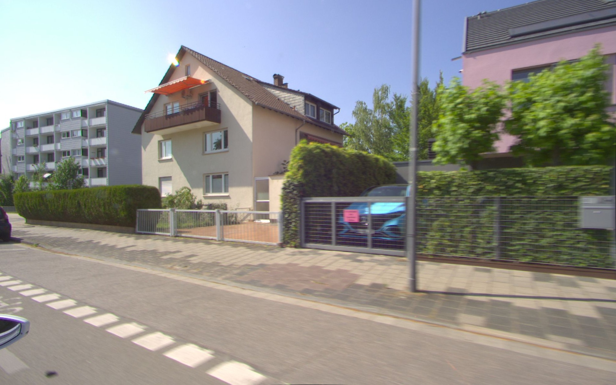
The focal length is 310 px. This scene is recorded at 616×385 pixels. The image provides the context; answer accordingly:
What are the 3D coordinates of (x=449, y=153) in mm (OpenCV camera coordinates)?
(3243, -984, 7219)

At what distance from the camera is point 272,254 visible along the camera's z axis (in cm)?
812

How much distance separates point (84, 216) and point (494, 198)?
686 inches

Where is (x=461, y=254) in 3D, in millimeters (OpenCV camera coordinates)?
(3207, 1128, 6584)

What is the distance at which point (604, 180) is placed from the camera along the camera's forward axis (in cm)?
539

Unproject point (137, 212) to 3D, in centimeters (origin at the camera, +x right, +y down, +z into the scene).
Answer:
(-721, 59, 1332)

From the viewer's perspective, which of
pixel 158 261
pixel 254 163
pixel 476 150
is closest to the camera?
pixel 476 150

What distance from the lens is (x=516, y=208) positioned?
20.1ft

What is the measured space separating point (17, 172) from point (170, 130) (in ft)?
160

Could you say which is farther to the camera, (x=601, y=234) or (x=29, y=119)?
(x=29, y=119)

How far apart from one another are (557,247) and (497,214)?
1.11 m

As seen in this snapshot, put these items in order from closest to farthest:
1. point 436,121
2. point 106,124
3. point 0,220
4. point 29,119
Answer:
point 436,121
point 0,220
point 106,124
point 29,119

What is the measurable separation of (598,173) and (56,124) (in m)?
61.1

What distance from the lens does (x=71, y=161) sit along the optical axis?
37.7 m

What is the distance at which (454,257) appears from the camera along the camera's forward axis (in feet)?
22.0

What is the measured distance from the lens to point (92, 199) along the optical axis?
1443cm

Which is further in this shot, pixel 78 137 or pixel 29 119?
pixel 29 119

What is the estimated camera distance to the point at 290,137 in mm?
22448

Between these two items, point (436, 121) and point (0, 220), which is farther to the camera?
point (0, 220)

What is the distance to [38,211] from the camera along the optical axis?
18583 millimetres

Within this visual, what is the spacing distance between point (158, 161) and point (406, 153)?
18712 millimetres

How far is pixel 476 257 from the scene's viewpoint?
21.3ft

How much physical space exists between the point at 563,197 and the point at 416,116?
3.22 m
